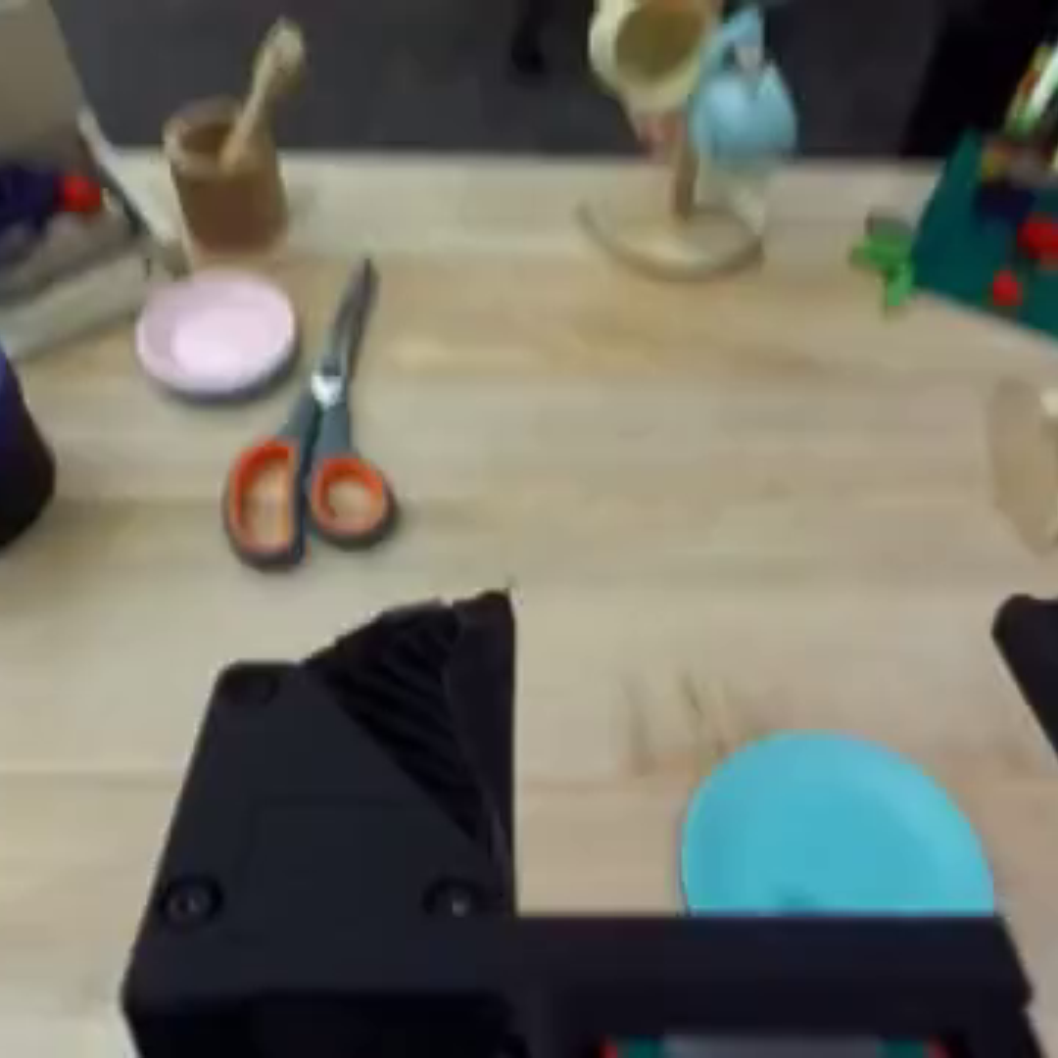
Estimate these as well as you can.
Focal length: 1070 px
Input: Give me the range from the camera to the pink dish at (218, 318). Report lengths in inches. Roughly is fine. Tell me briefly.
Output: 22 inches.
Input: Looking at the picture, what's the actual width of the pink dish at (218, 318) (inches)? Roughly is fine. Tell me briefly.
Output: The pink dish at (218, 318): about 3 inches.
